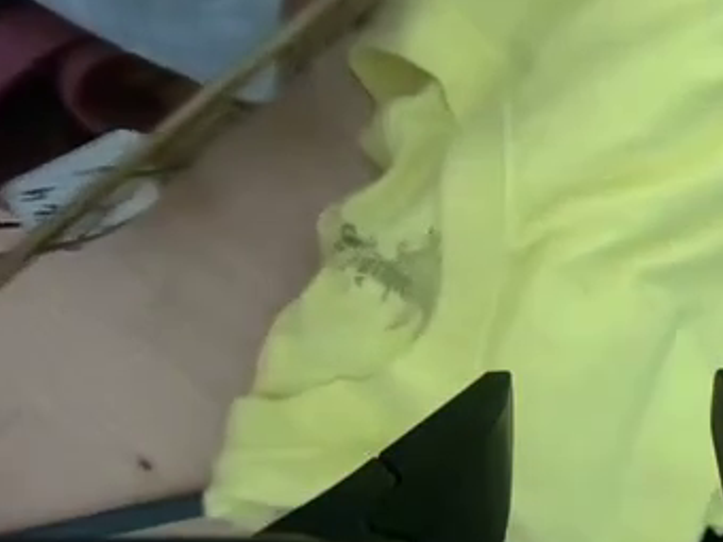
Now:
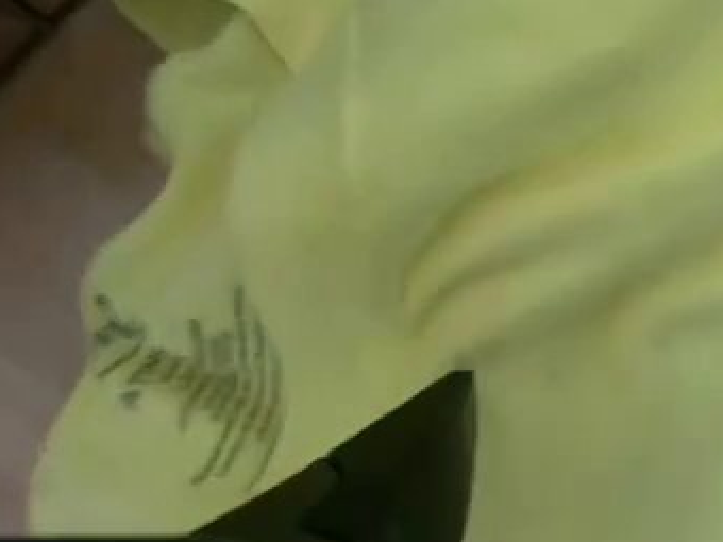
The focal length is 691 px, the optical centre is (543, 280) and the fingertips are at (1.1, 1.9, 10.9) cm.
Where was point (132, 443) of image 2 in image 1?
[356, 304]
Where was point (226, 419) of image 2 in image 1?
[407, 298]
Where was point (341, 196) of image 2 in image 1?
[499, 190]
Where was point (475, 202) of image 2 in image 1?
[562, 198]
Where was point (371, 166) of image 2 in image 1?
[516, 177]
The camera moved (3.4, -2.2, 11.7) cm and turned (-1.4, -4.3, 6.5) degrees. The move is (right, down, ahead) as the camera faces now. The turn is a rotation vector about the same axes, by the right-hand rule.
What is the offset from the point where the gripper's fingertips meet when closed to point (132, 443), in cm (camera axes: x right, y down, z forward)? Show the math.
In image 1: (356, 304)
Lens distortion: small
Without the rotation = (356, 304) rotated by (1.4, 4.3, -6.5) degrees = (414, 305)
Shift in x = 414 − 132 = 282 px
Pixels from centre = 414 − 543 = -129 px
Depth = (focal length × move right − pixels from centre × move ahead) / shift = (691 × 3.4 − (-129) × 11.7) / 282 = (2349.4 − (-1509.3)) / 282 = 3858.7 / 282 = 13.7 cm
Right of the camera = (x − centre x) × depth / focal length = (132 − 543) × 13.7 / 691 = -8.1 cm
Down from the camera = (y − centre y) × depth / focal length = (443 − 280) × 13.7 / 691 = 3.2 cm
From the fingertips = (right, down, depth) − fingertips = (-8.1, 3.2, 13.7) − (1.1, 1.9, 10.9) = (-9.2, 1.3, 2.8) cm
Is that point where the fingertips would close? no
